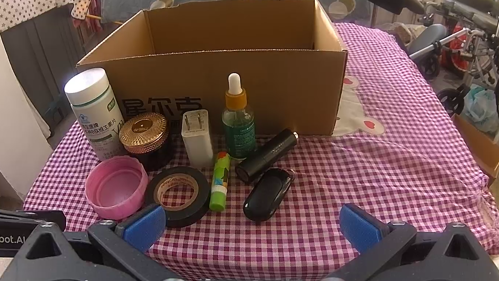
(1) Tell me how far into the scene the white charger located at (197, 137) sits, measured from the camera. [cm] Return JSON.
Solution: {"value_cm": 26.5}
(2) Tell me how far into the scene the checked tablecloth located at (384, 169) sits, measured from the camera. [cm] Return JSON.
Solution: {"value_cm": 27.8}
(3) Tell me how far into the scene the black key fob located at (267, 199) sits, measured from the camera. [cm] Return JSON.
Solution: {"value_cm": 24.6}
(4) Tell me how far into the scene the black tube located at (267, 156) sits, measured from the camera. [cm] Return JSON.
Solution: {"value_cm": 28.0}
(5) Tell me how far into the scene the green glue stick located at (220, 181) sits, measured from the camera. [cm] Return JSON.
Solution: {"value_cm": 26.1}
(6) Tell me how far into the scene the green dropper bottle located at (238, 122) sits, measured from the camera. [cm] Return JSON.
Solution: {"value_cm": 26.6}
